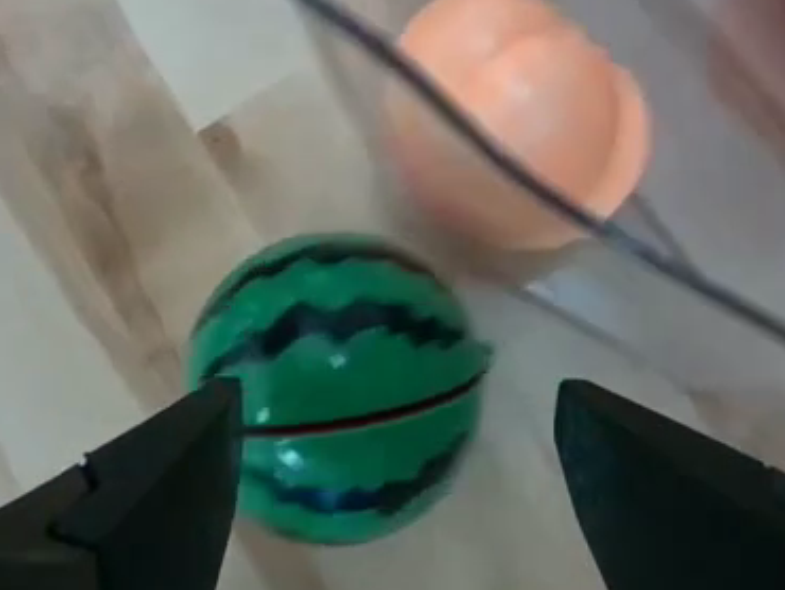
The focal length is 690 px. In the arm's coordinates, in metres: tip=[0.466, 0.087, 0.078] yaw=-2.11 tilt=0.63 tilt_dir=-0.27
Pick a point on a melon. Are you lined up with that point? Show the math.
Melon: pixel (338, 385)
Where the gripper would land if it went straight down: (409, 411)
Error right in the picture: about -0.012 m
Error up in the picture: about 0.004 m
Picture right, in the arm's axes = (cos(yaw), sin(yaw)) = (cos(-2.11), sin(-2.11)) = (-0.513, -0.858)
Picture up, in the arm's axes = (-sin(yaw), cos(yaw)) = (0.858, -0.513)
Move = error right * picture right + error up * picture up = -0.012 * (-0.513, -0.858) + 0.004 * (0.858, -0.513) = (0.010, 0.008) m
New position = tip + move = (0.466, 0.087) + (0.010, 0.008) = (0.476, 0.095) m
Length of the move = sqrt(0.010^2 + 0.008^2) = 0.013 m
Lined up (within 0.02 m)? 0.013 < 0.02, so yes
